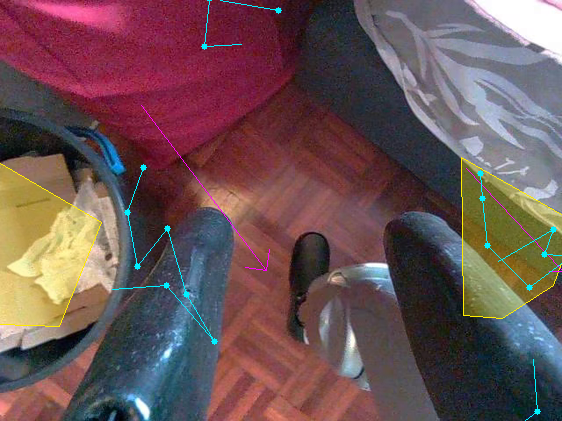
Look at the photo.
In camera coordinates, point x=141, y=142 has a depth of 53.2 centimetres.
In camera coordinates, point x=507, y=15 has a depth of 24.2 centimetres.
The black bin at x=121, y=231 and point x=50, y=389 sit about 47.5 centimetres from each other.
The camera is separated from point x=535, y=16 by 24.1 centimetres.
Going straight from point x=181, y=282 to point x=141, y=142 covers 51.6 centimetres.
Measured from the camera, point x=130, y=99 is 41.3 centimetres away.
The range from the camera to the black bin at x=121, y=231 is 36.7 centimetres.
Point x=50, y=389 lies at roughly 63.7 centimetres from the camera.
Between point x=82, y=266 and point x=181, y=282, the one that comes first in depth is point x=181, y=282.
